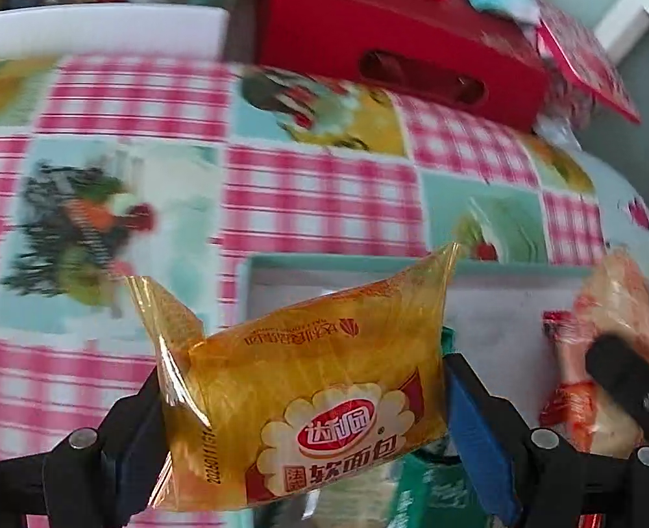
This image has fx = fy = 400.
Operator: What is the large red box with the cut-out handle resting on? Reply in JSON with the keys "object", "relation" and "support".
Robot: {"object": "red box", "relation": "on", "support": "table with a patterned tablecloth"}
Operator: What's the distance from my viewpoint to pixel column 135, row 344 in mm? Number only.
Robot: 169
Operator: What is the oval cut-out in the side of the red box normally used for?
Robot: Carrying the box by hand
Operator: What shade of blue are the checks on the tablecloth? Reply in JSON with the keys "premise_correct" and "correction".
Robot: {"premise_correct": false, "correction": "The checks on the tablecloth are pinkish red and white, not blue."}
